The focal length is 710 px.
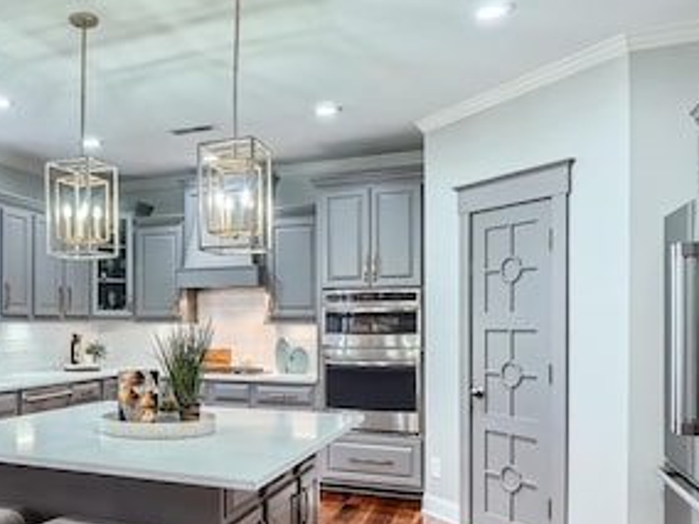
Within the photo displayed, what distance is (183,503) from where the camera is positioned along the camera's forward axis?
2.33 metres

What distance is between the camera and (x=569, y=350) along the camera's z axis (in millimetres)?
4188

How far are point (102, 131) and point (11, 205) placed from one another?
0.96 m

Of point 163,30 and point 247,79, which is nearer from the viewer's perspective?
point 163,30

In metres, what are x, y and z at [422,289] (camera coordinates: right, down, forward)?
(0.46, 0.21, 5.36)

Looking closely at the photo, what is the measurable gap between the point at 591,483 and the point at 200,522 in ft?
7.92

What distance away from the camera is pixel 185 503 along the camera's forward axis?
7.63 ft

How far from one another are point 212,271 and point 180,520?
12.3 feet

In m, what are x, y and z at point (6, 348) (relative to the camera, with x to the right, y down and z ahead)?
(-2.83, 0.70, 5.40)

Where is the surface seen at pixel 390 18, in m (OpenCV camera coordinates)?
(0.14, -1.10, 3.51)

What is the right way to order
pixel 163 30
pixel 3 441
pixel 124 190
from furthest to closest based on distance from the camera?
pixel 124 190 > pixel 163 30 > pixel 3 441

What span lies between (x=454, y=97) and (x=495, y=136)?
0.36m

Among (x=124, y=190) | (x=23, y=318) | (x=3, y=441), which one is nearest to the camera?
(x=3, y=441)

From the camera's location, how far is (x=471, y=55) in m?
4.09

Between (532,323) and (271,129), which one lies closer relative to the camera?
(532,323)

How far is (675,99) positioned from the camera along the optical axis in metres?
3.92

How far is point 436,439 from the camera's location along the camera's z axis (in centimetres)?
504

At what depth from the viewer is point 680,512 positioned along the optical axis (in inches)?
132

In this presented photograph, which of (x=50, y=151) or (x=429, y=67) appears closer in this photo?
(x=429, y=67)

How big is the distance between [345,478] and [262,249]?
122 inches

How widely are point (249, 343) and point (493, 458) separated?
248 centimetres

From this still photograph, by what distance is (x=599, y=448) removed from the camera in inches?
156

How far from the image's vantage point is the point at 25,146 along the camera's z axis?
17.4 ft
